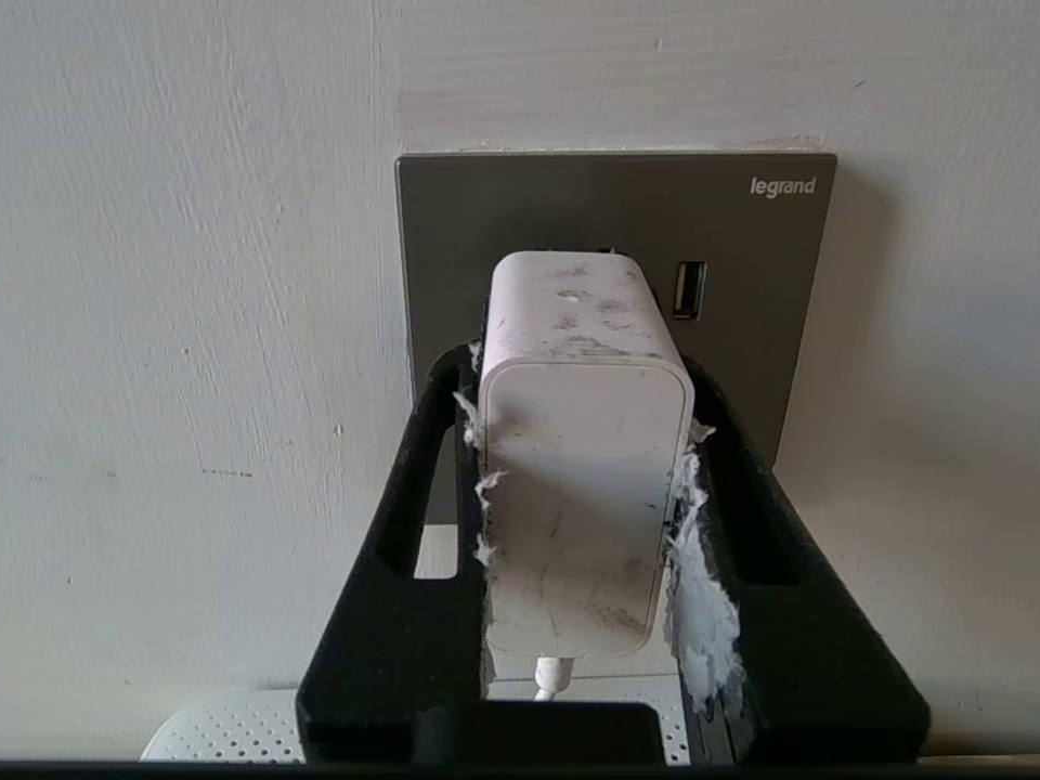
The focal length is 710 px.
Input: Suppose scene points in front of the lens get negative z values. Which object's z is the minimum of the two, the dark grey wall socket or the white adapter?
Output: The dark grey wall socket
Input: Is it true that the dark grey wall socket is closer to the camera than the white adapter?
Output: No
Input: With y growing downward, would a filter keeping objects whose y is smaller than the y of the dark grey wall socket keep the white adapter?
Output: No
